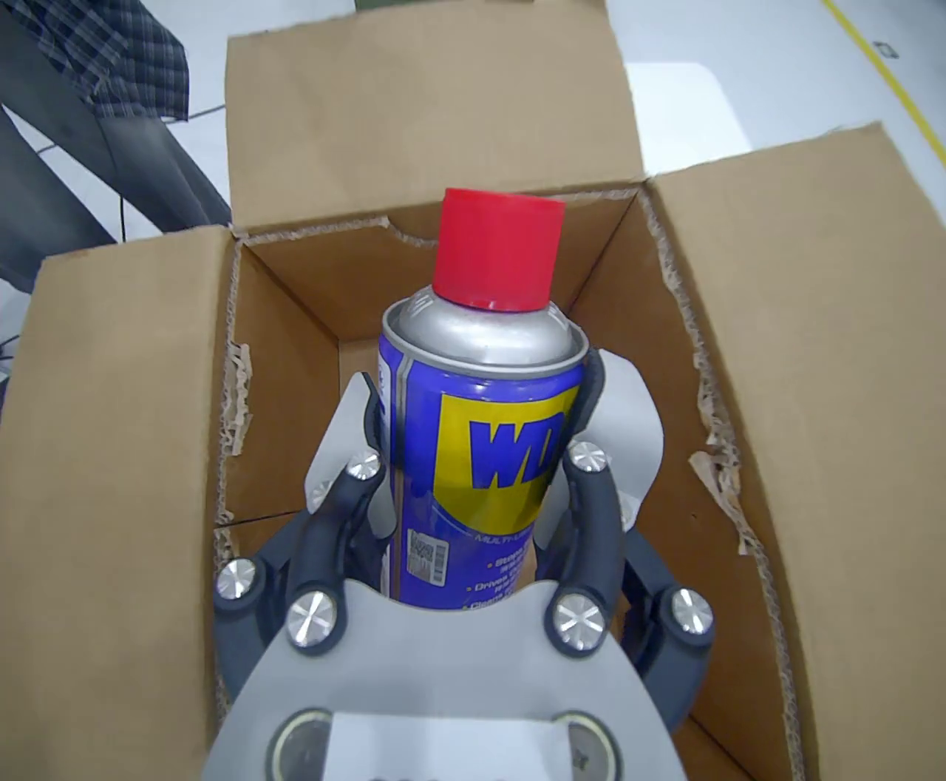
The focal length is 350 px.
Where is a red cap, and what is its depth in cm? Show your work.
Pixel: (497, 248)
Edges: (439, 244), (555, 258)
Apparent size = √((555 − 439)² + (258 − 244)²) = 117 px
Real size ≈ 3.1 cm
Distance = focal length × real size / apparent size = 350 × 3.1 / 117 = 9.3 cm
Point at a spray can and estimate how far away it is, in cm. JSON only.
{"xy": [481, 364], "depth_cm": 8.5}
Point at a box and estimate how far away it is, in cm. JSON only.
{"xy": [773, 291], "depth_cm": 14.9}
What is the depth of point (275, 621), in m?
0.068
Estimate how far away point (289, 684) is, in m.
0.049
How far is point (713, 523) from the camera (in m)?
0.158
